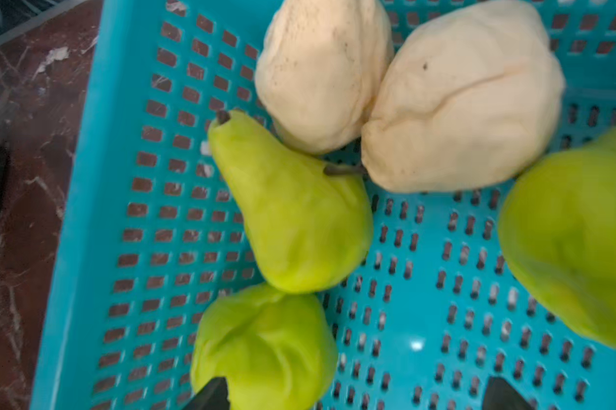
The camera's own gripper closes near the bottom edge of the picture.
vertical fingertip jog to the pears in wrist frame = Up: 0.019 meters
the teal basket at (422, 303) sideways distance from gripper = Right: 0.037 meters
required lateral move for the pears = Left
forward gap from the jaw tips along the approach axis to the teal basket = 0.080 meters
fingertips to the pears along approach axis = 0.065 meters
